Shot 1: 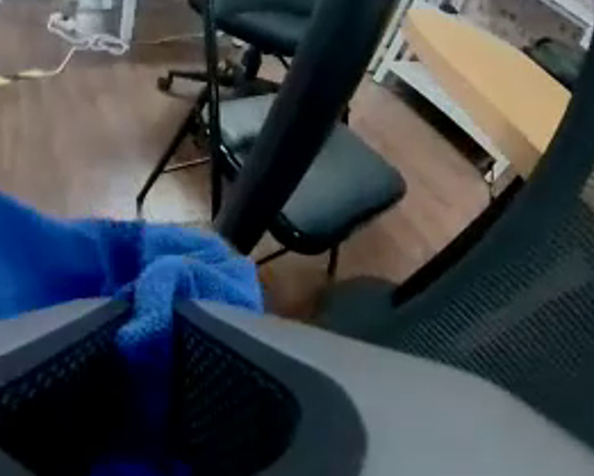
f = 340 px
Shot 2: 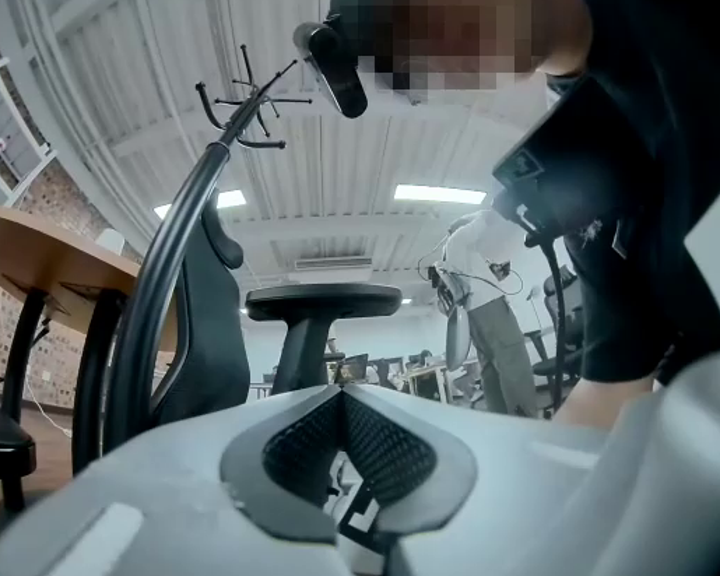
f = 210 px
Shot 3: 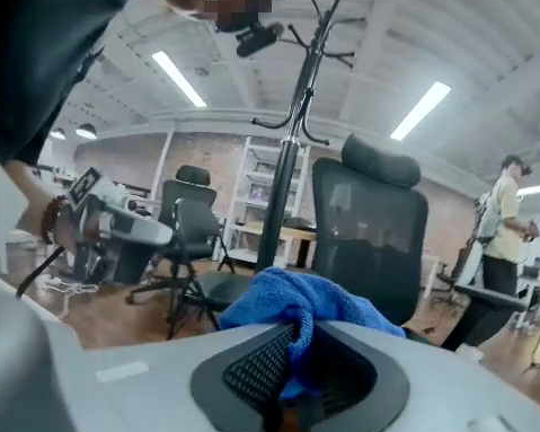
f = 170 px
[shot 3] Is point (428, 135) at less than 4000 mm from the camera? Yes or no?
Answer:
yes
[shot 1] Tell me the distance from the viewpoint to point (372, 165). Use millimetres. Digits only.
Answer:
782
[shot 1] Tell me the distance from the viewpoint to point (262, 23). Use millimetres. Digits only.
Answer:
905
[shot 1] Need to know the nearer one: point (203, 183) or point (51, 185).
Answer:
point (51, 185)
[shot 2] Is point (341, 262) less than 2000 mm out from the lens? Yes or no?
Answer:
no
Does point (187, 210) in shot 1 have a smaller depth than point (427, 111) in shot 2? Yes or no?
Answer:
yes
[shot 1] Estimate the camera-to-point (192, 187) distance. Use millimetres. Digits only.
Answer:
1055
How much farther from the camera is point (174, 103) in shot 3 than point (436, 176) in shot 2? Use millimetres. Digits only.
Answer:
389
